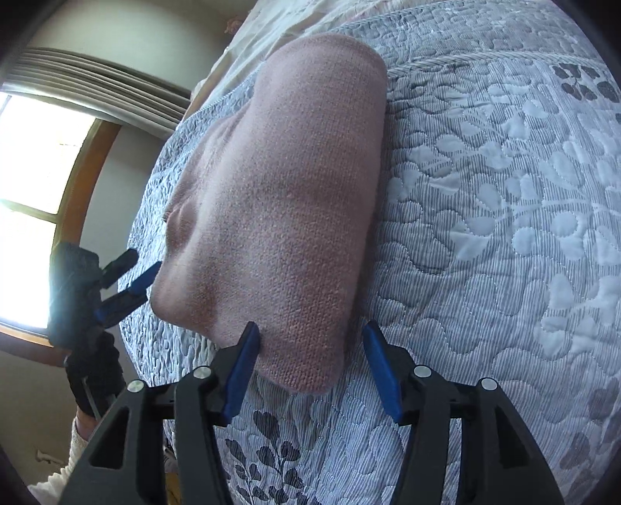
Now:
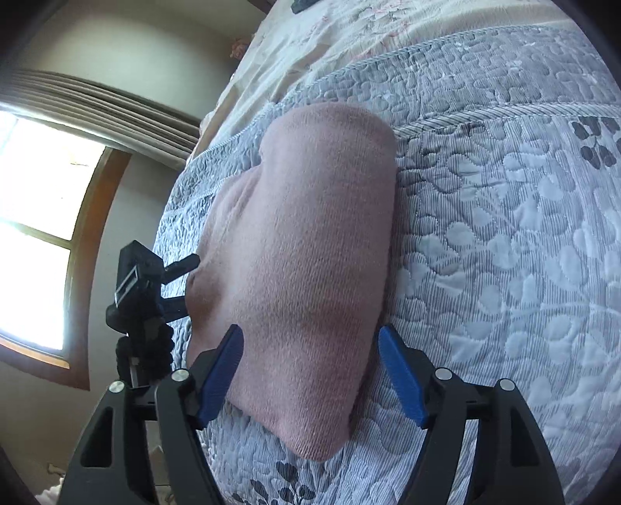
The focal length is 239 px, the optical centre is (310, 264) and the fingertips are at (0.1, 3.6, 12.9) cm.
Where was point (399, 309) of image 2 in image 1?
[392, 214]
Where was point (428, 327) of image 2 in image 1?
[425, 225]
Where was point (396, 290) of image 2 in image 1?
[388, 197]
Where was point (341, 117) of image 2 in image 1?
[338, 42]
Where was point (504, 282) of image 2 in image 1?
[500, 181]
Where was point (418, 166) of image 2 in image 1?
[407, 97]
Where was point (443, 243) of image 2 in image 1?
[434, 151]
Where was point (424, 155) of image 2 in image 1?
[412, 89]
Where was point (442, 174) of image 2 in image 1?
[430, 100]
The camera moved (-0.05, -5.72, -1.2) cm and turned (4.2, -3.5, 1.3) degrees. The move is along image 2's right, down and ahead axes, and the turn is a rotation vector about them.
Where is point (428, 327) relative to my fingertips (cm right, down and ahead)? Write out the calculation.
In image 1: (425, 225)
Lens distortion: too large to triangulate
Estimated depth ≈ 14.2 cm
Right of the camera ≈ 7.9 cm
Down from the camera ≈ 4.2 cm
Offset = (right, down, depth) − fingertips = (7.9, 4.2, 14.2) − (0.1, 3.6, 12.9) = (7.8, 0.6, 1.3) cm
Between the fingers? no
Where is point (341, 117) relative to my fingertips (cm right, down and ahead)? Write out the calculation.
In image 1: (338, 42)
Lens distortion: too large to triangulate
Estimated depth ≈ 14.8 cm
Right of the camera ≈ 2.2 cm
Down from the camera ≈ -10.7 cm
Offset = (right, down, depth) − fingertips = (2.2, -10.7, 14.8) − (0.1, 3.6, 12.9) = (2.1, -14.3, 1.9) cm
Between the fingers? no
